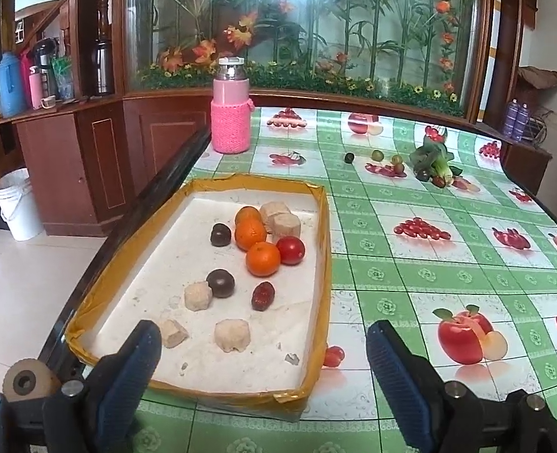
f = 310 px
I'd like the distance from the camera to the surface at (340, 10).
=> 117.6 cm
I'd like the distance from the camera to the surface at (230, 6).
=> 113.5 cm
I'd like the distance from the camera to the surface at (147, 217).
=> 37.3 cm
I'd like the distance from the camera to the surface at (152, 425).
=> 17.3 cm
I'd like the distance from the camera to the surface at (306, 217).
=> 41.0 cm
